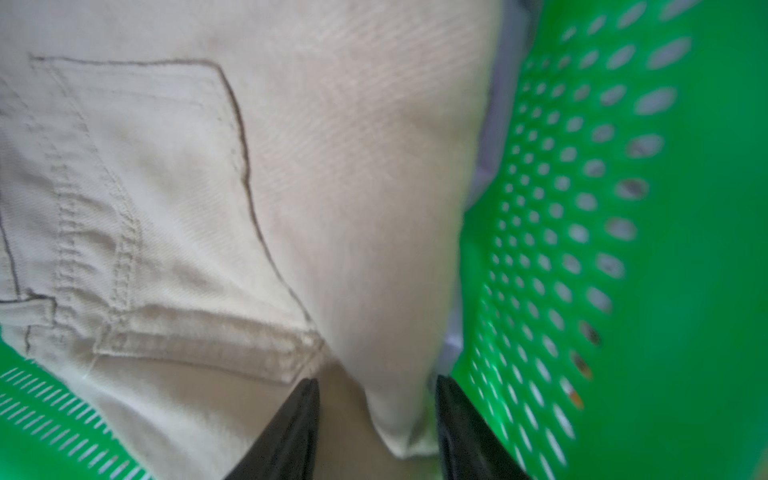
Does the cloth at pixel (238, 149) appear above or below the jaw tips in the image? Above
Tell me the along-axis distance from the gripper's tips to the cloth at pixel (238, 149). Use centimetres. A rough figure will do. 2 centimetres
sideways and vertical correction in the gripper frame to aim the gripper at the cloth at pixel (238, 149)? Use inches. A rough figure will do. Left 2 inches; up 3 inches
